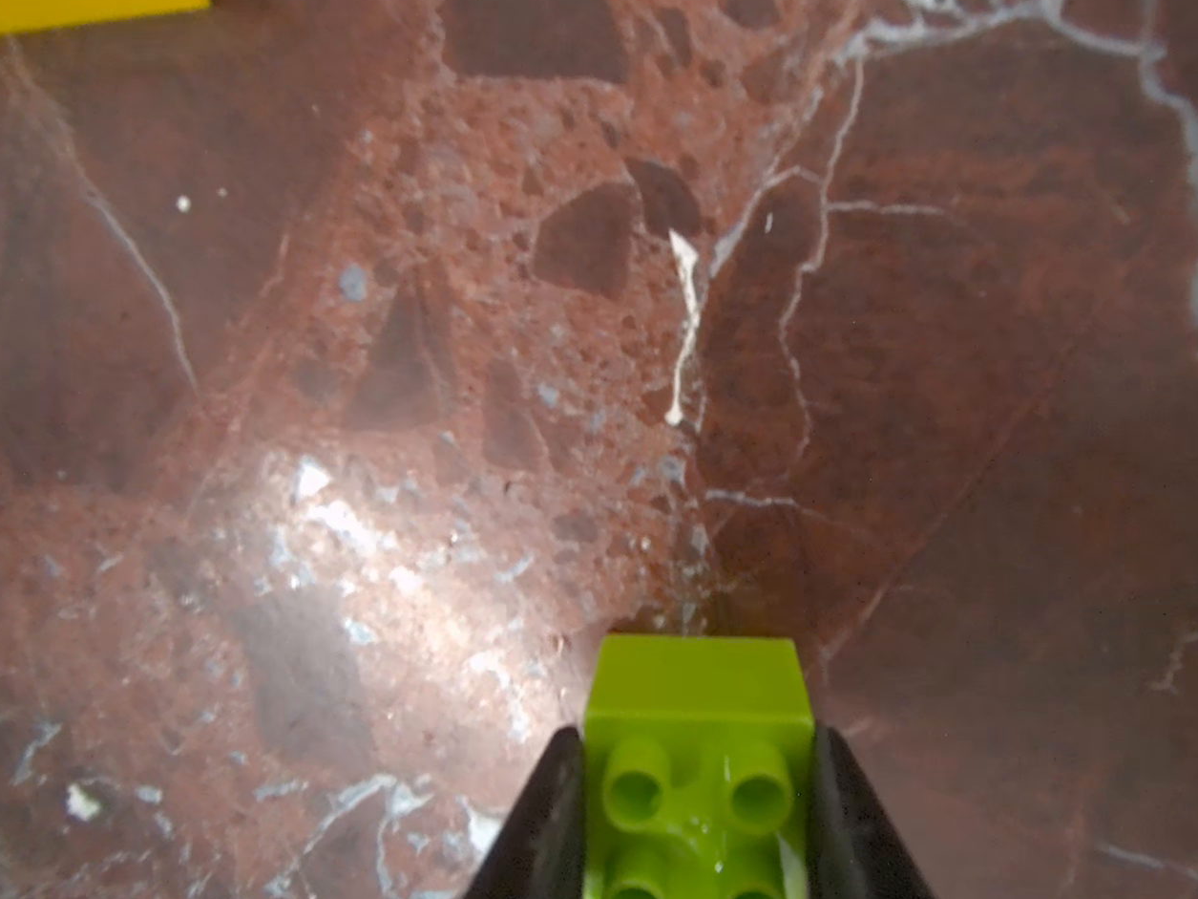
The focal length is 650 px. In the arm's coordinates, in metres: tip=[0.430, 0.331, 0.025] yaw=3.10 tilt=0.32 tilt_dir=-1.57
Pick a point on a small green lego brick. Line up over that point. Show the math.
Small green lego brick: pixel (699, 703)
Going straight down, the gripper lands at: (695, 756)
Offset right in the image ≈ 0.001 m
Offset up in the image ≈ 0.012 m
Image right, in the arm's axes = (cos(yaw), sin(yaw)) = (cos(3.10), sin(3.10)) = (-0.999, 0.042)
Image up, in the arm's axes = (-sin(yaw), cos(yaw)) = (-0.042, -0.999)
Move = offset right × image right + offset up × image up = 0.001 × (-0.999, 0.042) + 0.012 × (-0.042, -0.999) = (-0.002, -0.012) m
New position = tip + move = (0.430, 0.331) + (-0.002, -0.012) = (0.428, 0.319) m
Length of the move = √((-0.002)² + (-0.012)²) = 0.012 m
Lined up to begin with (within 0.02 m)? 0.012 < 0.02, so yes
